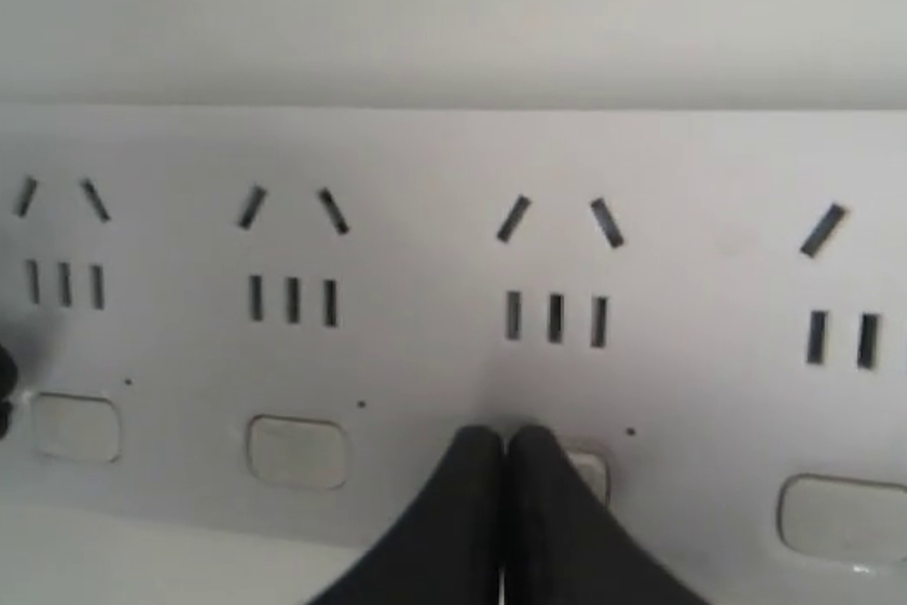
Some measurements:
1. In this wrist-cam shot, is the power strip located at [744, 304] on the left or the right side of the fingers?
Right
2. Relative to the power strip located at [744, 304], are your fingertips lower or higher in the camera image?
Lower
